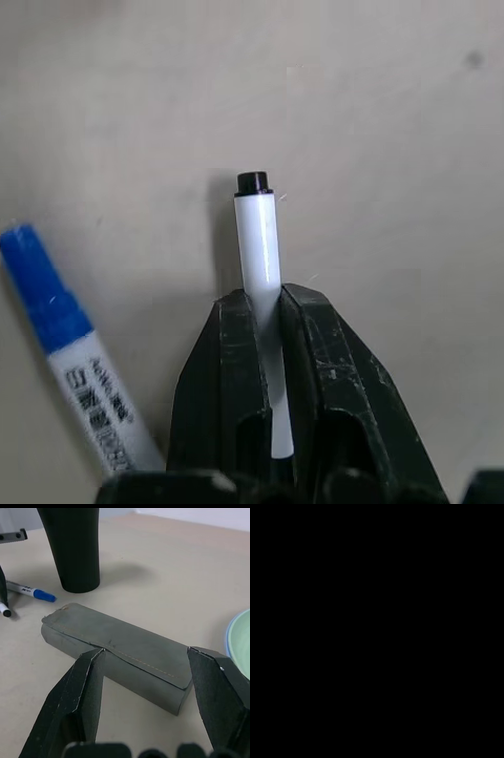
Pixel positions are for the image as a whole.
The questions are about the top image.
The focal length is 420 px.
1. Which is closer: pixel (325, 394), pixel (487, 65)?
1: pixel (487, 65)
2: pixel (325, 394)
2: pixel (325, 394)
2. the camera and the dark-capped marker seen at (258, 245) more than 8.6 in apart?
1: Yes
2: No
2: No
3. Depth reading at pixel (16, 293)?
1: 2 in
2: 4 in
2: 4 in
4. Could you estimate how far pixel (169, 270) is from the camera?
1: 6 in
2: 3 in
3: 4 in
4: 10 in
3: 4 in
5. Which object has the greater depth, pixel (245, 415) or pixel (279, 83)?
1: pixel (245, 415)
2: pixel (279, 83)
2: pixel (279, 83)
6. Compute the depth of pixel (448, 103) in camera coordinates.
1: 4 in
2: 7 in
1: 4 in
